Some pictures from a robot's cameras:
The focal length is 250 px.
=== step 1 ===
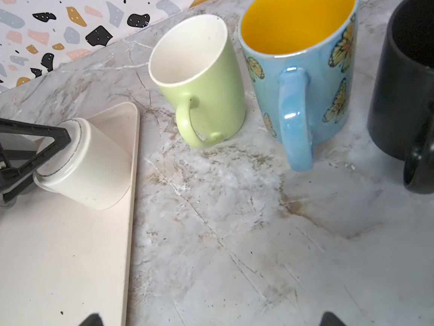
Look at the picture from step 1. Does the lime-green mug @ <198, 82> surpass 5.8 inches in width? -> No
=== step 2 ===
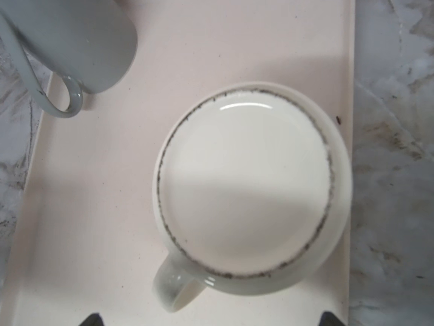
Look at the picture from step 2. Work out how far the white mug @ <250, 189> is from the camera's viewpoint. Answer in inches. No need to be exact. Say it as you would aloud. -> Four inches
